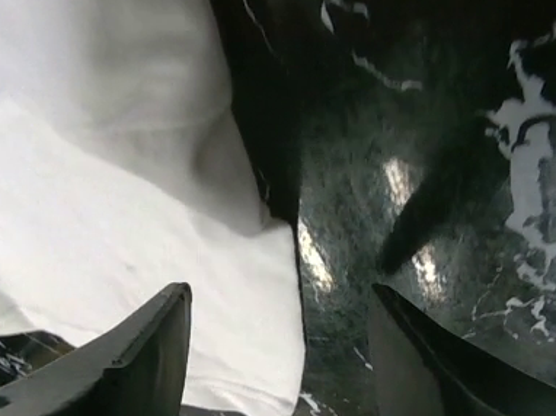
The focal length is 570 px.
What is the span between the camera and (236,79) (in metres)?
0.117

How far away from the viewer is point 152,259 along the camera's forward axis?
0.187m

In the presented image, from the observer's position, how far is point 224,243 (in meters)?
0.163

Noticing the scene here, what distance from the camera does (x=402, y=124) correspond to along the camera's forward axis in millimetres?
111

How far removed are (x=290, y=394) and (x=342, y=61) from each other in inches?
6.62

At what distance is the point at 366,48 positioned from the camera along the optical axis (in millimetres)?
101

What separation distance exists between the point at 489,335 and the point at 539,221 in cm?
5.0

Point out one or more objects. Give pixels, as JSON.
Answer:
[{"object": "white sleeve", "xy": [31, 86]}]

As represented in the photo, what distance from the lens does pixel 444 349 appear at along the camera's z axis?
0.098 meters

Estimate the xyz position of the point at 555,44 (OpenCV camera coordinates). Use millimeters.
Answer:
(43, -26, 89)

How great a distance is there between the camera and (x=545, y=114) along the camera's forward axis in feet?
0.323

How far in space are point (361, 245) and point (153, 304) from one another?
0.053m

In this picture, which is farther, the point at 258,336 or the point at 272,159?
the point at 258,336

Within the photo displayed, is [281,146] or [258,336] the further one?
[258,336]

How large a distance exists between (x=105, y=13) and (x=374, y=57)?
0.047 meters

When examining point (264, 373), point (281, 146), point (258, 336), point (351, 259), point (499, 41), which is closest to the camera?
point (499, 41)

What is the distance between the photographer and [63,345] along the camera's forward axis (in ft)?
0.986

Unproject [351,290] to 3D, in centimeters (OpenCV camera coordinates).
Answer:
(2.1, 2.4, 16.2)
